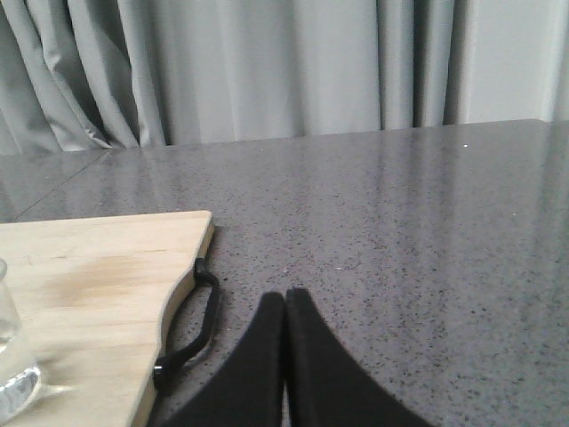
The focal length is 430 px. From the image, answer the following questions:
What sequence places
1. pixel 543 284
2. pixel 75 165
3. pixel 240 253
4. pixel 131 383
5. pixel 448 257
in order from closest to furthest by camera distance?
pixel 131 383 < pixel 543 284 < pixel 448 257 < pixel 240 253 < pixel 75 165

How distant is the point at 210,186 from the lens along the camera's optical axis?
506mm

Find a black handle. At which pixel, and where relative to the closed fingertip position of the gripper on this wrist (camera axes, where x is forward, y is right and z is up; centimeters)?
(210, 310), offset (14.9, -4.8, -3.3)

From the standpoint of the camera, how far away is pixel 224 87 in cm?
68.1

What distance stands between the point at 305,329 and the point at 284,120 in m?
0.620

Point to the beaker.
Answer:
[10, 370]

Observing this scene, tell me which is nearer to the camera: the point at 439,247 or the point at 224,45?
the point at 439,247

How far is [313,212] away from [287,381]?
1.055 ft

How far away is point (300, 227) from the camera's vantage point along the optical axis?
1.268ft

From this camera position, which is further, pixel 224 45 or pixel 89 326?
pixel 224 45

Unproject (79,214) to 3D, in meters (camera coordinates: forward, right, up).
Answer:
(0.452, -0.215, -0.011)

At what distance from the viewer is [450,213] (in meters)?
0.391

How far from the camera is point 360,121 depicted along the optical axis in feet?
2.261

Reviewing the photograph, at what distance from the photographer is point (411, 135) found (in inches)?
25.37

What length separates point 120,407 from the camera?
190mm

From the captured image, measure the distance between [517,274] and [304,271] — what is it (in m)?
0.144

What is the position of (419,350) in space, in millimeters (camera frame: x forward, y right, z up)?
(234, 70, -79)

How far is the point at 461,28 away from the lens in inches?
25.24

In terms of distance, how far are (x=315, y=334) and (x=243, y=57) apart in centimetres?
61.3
